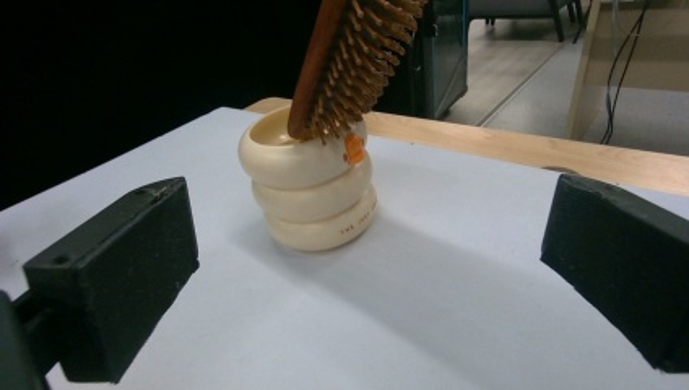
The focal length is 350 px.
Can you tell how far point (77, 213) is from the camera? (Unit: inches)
The camera is 16.6 in from point (77, 213).
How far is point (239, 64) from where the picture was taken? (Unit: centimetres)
The depth is 133.1 cm.
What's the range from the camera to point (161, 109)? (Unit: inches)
About 47.1 in from the camera.
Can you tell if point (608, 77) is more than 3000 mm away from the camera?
No.
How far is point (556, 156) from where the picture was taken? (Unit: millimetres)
It's 382 mm away.
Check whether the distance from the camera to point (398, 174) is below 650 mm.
Yes.
